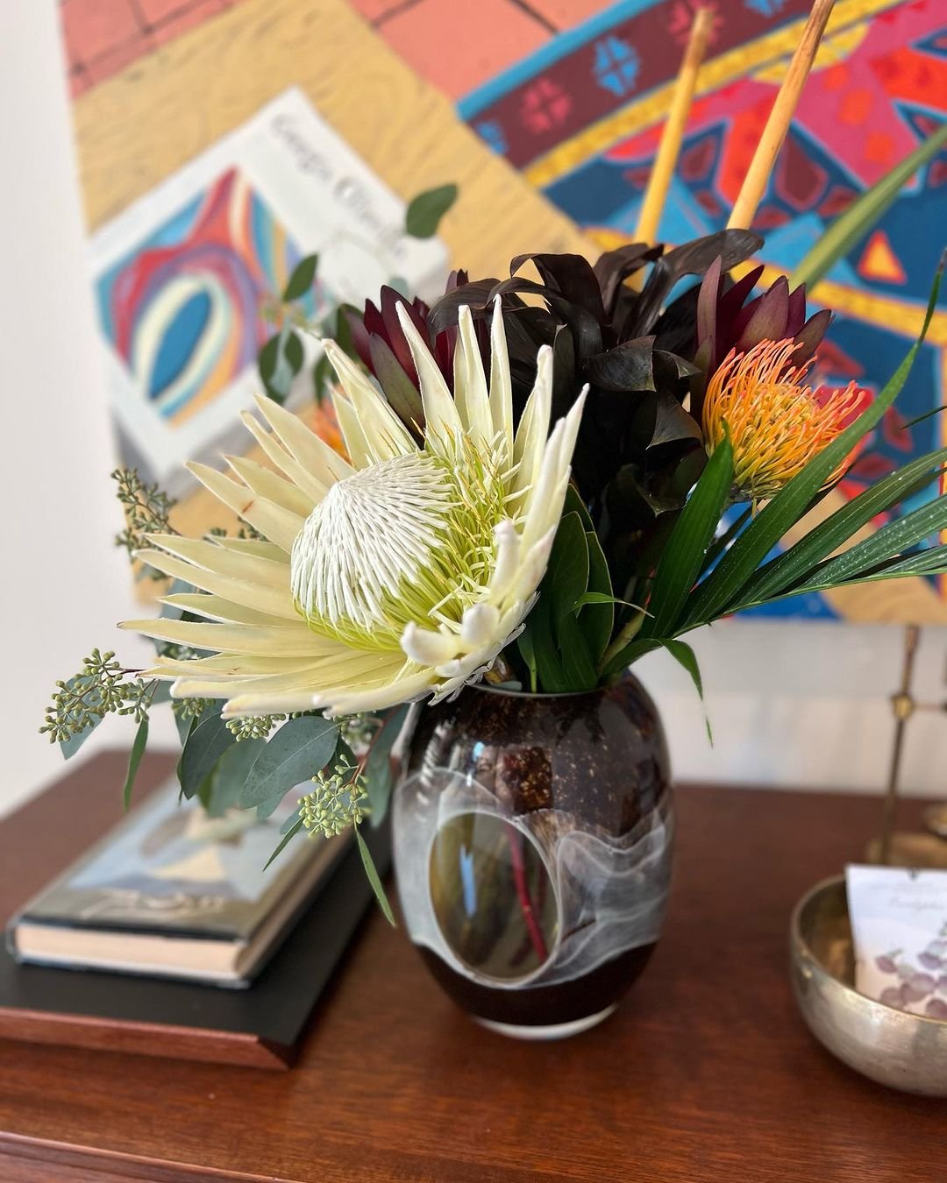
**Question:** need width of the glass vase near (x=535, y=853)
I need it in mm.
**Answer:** About 172mm.

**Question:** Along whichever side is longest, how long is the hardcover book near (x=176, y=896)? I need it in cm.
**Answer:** About 26.8cm.

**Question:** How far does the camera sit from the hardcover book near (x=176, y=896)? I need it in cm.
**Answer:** Roughly 89.3cm from the viewpoint.

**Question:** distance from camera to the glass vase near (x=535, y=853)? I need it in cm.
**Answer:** Roughly 70.8cm from the viewpoint.

